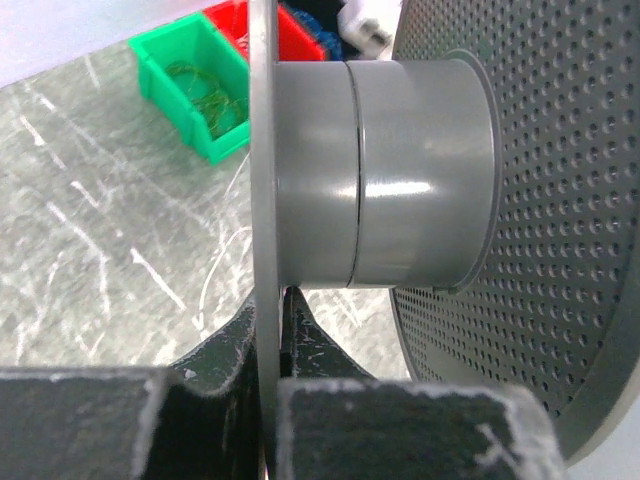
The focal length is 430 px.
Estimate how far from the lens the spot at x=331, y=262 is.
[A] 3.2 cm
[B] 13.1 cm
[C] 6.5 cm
[B]
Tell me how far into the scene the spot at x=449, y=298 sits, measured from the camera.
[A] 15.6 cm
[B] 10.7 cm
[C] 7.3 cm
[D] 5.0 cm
[A]
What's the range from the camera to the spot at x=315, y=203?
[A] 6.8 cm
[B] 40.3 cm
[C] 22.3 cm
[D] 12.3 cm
[D]
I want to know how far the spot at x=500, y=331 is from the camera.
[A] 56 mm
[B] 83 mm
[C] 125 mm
[C]
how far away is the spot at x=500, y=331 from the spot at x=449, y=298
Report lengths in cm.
3.2 cm
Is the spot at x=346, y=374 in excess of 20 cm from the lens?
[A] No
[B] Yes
[A]
